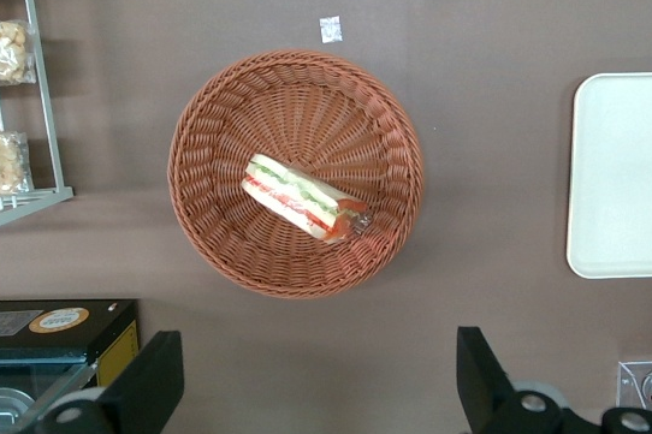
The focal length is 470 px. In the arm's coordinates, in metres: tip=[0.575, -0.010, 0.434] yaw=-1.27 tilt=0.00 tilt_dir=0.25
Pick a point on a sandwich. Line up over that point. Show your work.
Sandwich: at (302, 197)
Where the gripper would land: (339, 151)
Offset right in the picture ≈ -0.038 m
Offset up in the picture ≈ -0.038 m
Picture right, in the arm's axes = (cos(yaw), sin(yaw)) = (cos(-1.27), sin(-1.27)) = (0.296, -0.955)
Picture up, in the arm's axes = (-sin(yaw), cos(yaw)) = (0.955, 0.296)
Move = offset right × picture right + offset up × picture up = -0.038 × (0.296, -0.955) + (-0.038) × (0.955, 0.296) = (-0.048, 0.025) m
Goal = tip + move = (0.575, -0.010) + (-0.048, 0.025) = (0.527, 0.015) m
Length of the move = √((-0.048)² + 0.025²) = 0.054 m
Lined up already (within 0.02 m)? 0.054 ≥ 0.02, so no
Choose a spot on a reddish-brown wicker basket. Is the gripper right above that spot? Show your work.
Reddish-brown wicker basket: at (205, 135)
Where the gripper would land: (339, 151)
Offset right in the picture ≈ -0.159 m
Offset up in the picture ≈ 0.023 m
Picture right, in the arm's axes = (cos(yaw), sin(yaw)) = (cos(-1.27), sin(-1.27)) = (0.296, -0.955)
Picture up, in the arm's axes = (-sin(yaw), cos(yaw)) = (0.955, 0.296)
Move = offset right × picture right + offset up × picture up = -0.159 × (0.296, -0.955) + 0.023 × (0.955, 0.296) = (-0.025, 0.159) m
Goal = tip + move = (0.575, -0.010) + (-0.025, 0.159) = (0.550, 0.149) m
Length of the move = √((-0.025)² + 0.159²) = 0.161 m
Lined up (within 0.02 m)? 0.161 ≥ 0.02, so no
